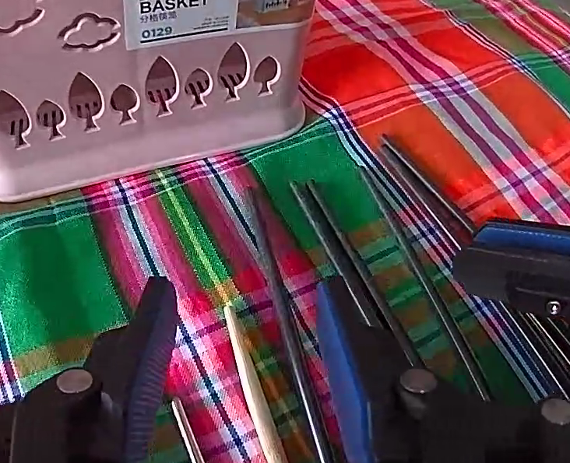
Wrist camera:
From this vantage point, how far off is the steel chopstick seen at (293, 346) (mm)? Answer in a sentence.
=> That's 149mm.
